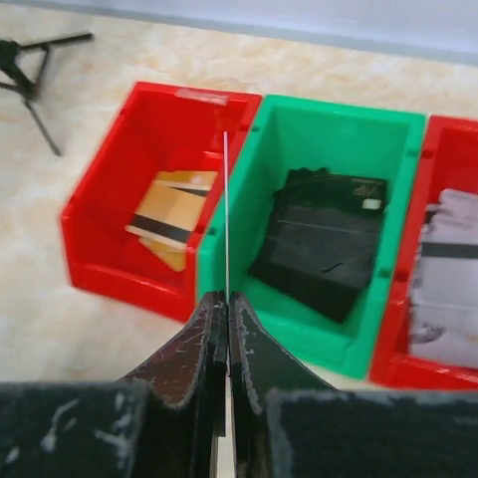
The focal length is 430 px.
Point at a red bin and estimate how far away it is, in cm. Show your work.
Position in the image: (174, 119)
Edges: (115, 298), (183, 87)
Size in the image = sqrt((183 - 115)**2 + (298 - 87)**2) = 222 px
Real size ~ 18.0 cm
Distance = focal length * real size / size in the image = 430 * 18.0 / 222 = 34.9 cm
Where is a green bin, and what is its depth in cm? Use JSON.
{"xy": [357, 139], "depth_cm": 33.0}
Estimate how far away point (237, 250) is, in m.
0.322
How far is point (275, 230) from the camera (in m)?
0.358
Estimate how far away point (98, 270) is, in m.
0.339
